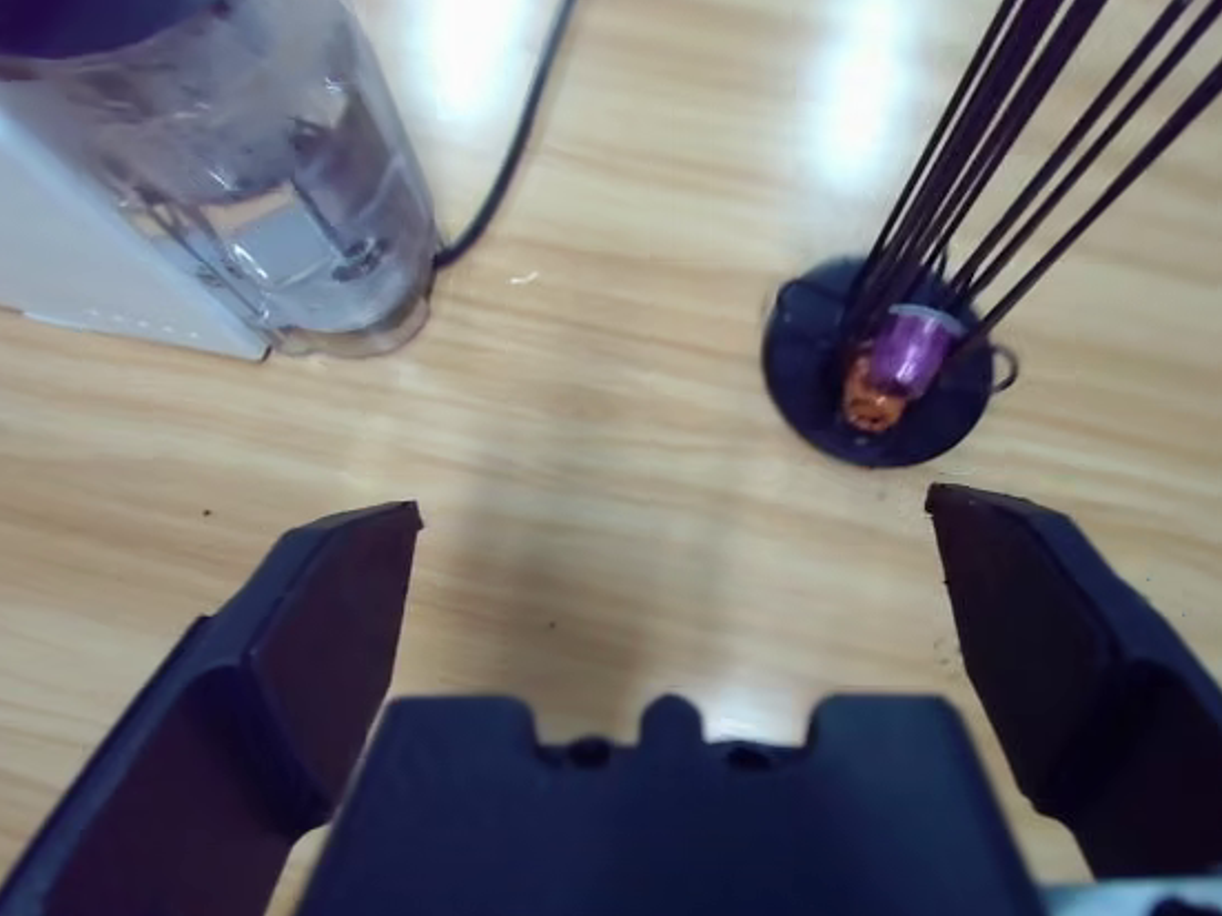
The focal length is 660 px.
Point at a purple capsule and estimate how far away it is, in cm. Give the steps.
Pixel: (908, 353)
Edges: (884, 331), (939, 368)
Size in pixels = √((939 - 884)² + (368 - 331)²) = 66 px
Real size ≈ 2.5 cm
Distance = focal length × real size / size in pixels = 660 × 2.5 / 66 = 25.0 cm
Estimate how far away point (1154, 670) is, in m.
0.069
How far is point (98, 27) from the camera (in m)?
0.149
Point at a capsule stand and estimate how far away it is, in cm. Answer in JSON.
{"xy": [810, 344], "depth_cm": 31.4}
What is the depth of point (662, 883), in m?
0.045
